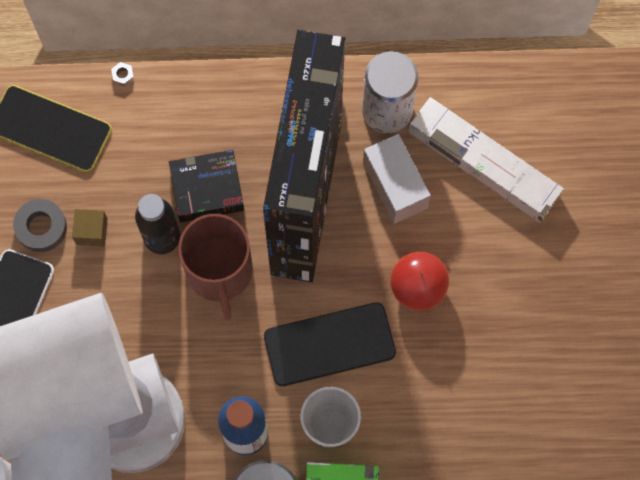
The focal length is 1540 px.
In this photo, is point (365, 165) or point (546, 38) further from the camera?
point (546, 38)

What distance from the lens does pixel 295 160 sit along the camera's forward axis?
1666mm

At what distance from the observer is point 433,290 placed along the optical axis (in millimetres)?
1867

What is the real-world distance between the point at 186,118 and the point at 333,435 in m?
0.453

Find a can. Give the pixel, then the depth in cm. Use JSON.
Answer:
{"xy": [389, 92], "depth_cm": 187.0}

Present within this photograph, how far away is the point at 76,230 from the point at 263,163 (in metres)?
0.254

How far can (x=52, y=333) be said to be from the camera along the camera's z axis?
3.658 ft

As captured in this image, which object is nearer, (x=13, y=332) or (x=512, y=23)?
(x=13, y=332)

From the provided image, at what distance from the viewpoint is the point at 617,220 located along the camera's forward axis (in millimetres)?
1954

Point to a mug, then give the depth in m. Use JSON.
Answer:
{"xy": [216, 258], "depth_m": 1.935}

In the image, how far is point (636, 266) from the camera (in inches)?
76.31

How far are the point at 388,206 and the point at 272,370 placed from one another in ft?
0.827

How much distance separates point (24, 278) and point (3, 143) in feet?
0.608

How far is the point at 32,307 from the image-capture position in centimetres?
191.3

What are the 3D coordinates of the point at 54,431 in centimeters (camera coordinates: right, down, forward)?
(-19.3, 13.9, 111.8)

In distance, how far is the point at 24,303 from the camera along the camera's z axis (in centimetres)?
191.5

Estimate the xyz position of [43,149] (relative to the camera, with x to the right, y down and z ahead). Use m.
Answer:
(-0.354, -0.116, 1.969)

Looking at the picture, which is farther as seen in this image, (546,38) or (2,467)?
(546,38)

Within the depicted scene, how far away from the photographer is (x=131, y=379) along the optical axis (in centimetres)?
116.2
